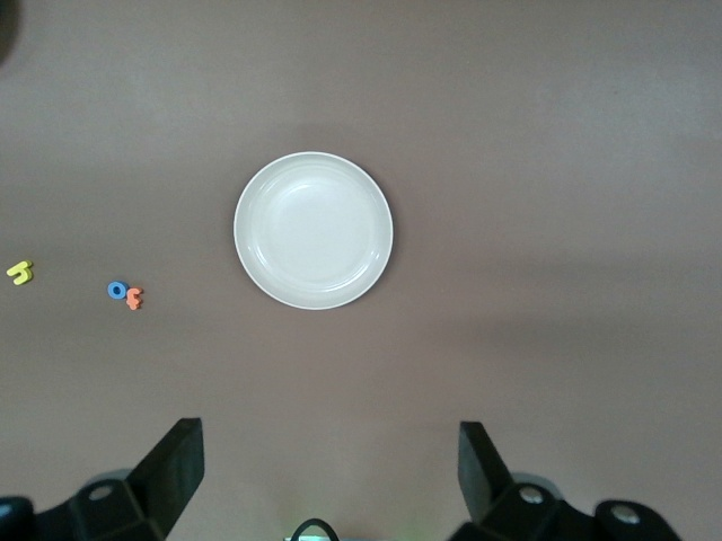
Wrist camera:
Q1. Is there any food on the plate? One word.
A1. No

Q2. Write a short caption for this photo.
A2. A white plate and three small colorful pieces lie on a plain surface in front of a gripper.

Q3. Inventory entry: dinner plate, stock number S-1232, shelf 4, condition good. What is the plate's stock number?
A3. S-1232

Q4. Between pixel (200, 27) and the beige plate at (314, 229), what's the distance in mm?
A4. 274 mm

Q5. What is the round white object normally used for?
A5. Serving food

Q6. Is distance camera to pixel (278, 127) smaller than 1200 mm? Answer yes or no.
A6. yes

